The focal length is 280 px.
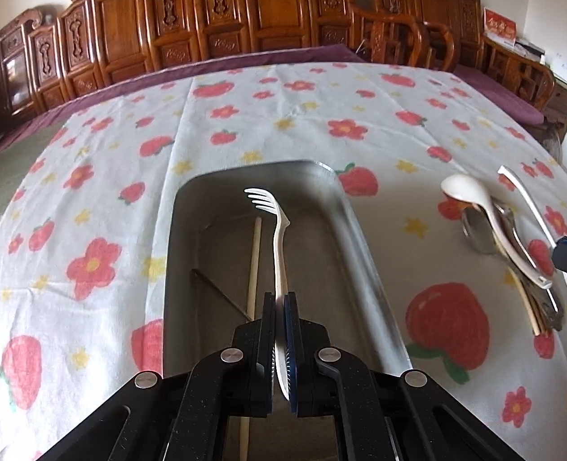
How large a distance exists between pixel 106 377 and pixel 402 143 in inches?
15.95

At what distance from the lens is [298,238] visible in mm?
231

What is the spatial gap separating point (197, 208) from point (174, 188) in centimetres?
8.4

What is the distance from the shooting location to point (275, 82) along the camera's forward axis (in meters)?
0.47

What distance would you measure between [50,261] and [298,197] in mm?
277

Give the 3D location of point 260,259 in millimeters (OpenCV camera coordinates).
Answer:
(-18, 23, 219)

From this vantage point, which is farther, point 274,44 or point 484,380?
point 274,44

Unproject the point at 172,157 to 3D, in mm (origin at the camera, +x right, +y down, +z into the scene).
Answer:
(-140, -93, 321)

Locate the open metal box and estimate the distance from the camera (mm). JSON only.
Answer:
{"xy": [363, 250], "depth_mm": 162}

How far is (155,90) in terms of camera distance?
0.50 m

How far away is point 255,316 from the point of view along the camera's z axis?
0.19 m

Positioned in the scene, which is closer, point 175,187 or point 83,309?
point 83,309

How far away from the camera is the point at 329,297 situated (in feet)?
0.65

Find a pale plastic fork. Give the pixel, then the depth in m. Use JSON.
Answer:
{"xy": [279, 241], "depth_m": 0.150}

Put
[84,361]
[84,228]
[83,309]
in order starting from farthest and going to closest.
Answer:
1. [84,228]
2. [83,309]
3. [84,361]

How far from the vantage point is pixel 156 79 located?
885mm

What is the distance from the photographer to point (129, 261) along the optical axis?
22.2 centimetres

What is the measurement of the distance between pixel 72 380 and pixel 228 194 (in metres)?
0.21

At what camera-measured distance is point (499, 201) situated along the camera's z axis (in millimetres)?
238

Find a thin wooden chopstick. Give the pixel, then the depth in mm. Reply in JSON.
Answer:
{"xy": [252, 268], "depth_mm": 214}
